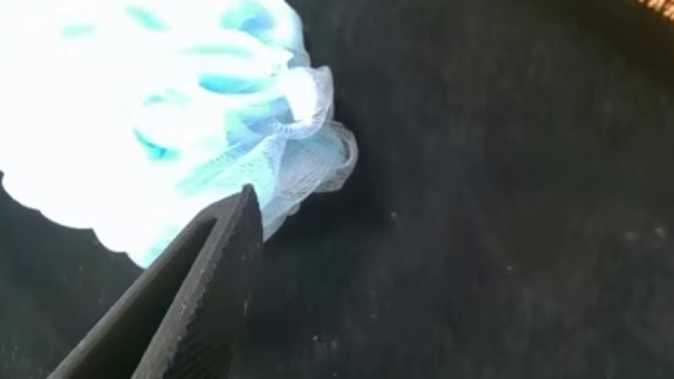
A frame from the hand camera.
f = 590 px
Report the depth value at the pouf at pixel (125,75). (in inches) 9 in
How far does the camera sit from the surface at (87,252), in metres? 0.35 m
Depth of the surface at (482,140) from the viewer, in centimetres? 27 cm
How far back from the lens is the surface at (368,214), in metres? 0.29 m
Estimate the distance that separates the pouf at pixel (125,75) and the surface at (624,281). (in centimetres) 21 cm
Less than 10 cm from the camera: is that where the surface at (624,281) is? No
